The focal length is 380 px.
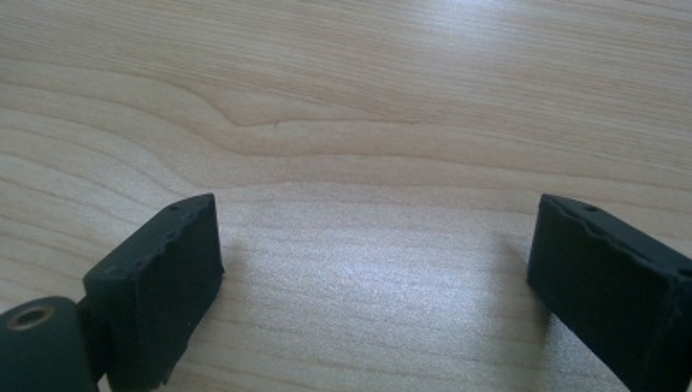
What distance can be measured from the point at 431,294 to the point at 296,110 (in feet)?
0.245

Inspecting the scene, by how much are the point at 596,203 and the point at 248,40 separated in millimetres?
135

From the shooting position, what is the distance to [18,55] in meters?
0.141

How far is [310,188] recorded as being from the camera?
0.117m

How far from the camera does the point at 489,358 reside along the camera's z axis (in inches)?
3.83

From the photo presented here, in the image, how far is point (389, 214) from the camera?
0.374 feet

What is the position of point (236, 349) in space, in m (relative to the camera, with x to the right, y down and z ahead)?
(-0.029, 0.040, 0.098)

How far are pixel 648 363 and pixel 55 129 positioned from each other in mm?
171

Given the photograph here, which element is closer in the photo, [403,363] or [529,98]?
[403,363]

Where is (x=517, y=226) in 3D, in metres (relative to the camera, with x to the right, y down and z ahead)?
(0.051, 0.009, 0.112)

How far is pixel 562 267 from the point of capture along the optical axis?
0.081m

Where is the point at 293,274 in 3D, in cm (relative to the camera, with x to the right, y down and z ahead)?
(-1.5, 2.2, 10.6)

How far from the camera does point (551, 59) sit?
14.1cm

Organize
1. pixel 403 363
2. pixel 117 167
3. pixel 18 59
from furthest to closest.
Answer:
1. pixel 18 59
2. pixel 117 167
3. pixel 403 363

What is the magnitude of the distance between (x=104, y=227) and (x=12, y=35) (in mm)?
101

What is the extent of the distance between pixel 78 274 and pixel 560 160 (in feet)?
0.493

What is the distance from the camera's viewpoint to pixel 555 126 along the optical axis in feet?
0.419

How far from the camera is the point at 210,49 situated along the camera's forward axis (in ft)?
0.467

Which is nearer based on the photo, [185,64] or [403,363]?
[403,363]

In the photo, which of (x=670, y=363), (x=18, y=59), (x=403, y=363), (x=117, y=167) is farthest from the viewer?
(x=18, y=59)

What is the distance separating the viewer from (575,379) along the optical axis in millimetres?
95

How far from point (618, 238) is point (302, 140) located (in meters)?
0.090

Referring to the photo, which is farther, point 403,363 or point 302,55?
point 302,55
